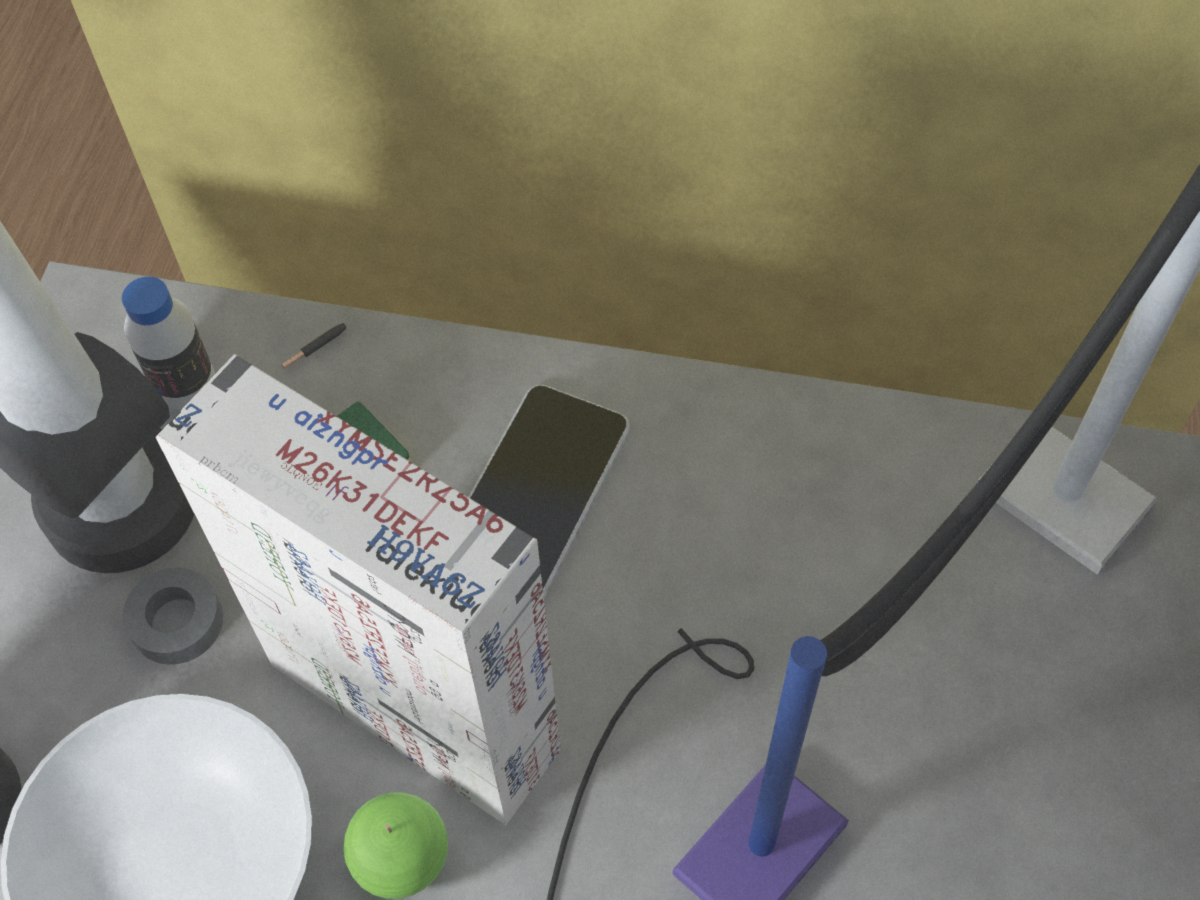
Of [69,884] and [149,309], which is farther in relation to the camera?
[149,309]

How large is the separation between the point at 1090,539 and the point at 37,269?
1.734 m

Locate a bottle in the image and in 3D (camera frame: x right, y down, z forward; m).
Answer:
(165,341), at (-0.286, -0.071, 1.048)

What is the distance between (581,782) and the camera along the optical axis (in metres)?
0.970

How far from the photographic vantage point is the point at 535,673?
2.779 feet

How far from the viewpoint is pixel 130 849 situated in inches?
37.53

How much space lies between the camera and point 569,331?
142.3cm

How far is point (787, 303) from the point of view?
132.4 cm

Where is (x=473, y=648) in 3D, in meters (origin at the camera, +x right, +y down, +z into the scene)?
(-0.058, 0.092, 0.735)

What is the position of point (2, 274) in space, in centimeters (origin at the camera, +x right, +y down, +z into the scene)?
(-31.8, -9.3, 84.7)

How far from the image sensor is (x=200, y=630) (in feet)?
3.307

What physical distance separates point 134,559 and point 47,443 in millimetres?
127

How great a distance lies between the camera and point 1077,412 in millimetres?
1379

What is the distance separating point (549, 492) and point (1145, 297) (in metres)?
0.402

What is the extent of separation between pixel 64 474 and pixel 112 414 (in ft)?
0.151

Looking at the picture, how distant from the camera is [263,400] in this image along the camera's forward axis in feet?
2.542

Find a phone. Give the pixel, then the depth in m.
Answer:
(551, 469), 1.075 m
